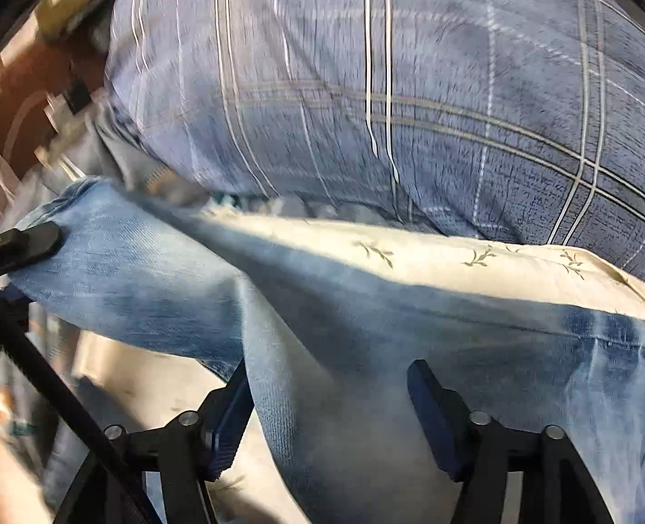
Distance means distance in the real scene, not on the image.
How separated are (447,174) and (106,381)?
314 mm

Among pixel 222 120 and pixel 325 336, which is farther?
pixel 222 120

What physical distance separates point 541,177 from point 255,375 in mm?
212

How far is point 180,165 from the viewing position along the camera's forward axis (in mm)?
304

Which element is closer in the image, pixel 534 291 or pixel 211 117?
pixel 534 291

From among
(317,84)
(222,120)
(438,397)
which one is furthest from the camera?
(222,120)

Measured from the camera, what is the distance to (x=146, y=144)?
0.293 meters

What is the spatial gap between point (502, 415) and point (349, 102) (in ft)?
0.720

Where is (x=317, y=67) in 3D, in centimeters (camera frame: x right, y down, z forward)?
(-0.5, -15.2, 17.7)

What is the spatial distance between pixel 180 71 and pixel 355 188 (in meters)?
0.241

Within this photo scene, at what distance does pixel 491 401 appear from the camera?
0.323ft

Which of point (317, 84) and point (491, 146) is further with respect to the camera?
point (317, 84)

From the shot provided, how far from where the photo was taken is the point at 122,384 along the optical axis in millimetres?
156

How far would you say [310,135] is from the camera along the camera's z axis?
21.6cm

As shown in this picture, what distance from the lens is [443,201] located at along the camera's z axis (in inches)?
7.63

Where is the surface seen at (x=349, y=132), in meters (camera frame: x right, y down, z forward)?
(0.020, -0.101, 0.199)

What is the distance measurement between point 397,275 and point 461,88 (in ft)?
0.445

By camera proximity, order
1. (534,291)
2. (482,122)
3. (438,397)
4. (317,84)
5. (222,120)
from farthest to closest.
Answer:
(222,120), (317,84), (482,122), (534,291), (438,397)

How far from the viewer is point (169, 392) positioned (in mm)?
142

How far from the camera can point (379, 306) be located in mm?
139

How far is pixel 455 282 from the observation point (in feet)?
0.452

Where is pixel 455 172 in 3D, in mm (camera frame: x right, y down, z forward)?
(95, -67, 178)

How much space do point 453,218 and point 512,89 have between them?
0.365 feet
